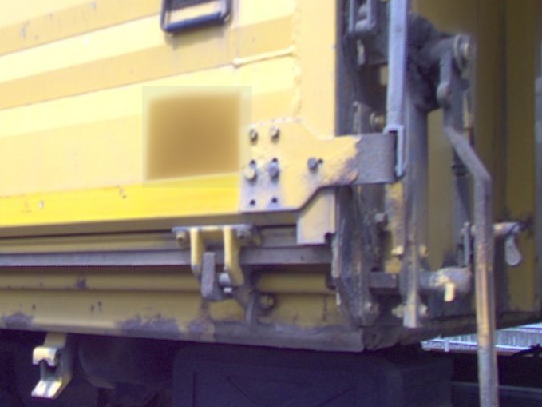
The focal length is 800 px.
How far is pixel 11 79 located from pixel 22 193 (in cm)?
25

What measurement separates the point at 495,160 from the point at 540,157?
2.7 inches

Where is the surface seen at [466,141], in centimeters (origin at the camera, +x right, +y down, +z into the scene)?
(30, -9, 139)

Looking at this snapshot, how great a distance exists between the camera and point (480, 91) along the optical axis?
1.39 metres

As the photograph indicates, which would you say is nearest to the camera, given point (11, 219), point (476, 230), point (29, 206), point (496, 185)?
point (476, 230)

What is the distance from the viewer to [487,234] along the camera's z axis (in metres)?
1.10

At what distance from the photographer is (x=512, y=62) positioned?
1.36 metres

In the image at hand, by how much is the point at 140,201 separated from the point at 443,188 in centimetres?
76

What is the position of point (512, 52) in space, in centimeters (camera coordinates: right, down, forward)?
(36, -22, 138)

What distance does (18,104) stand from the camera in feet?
5.80

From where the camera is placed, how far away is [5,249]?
1.38m

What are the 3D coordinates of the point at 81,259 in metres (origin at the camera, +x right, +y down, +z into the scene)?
(-0.34, 0.09, 1.39)

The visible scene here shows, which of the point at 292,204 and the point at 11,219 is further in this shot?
the point at 11,219

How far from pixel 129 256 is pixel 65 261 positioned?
164 millimetres

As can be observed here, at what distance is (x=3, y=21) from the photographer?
1464 mm

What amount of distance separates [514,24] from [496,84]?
0.30 feet

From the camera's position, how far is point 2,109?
1.79 metres

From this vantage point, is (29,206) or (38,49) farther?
(29,206)

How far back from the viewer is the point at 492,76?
1376 millimetres

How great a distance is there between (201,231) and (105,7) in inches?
16.9

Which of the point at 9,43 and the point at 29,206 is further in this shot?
the point at 29,206

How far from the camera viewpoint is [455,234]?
1.16 m

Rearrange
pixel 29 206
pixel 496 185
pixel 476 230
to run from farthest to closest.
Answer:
pixel 29 206
pixel 496 185
pixel 476 230
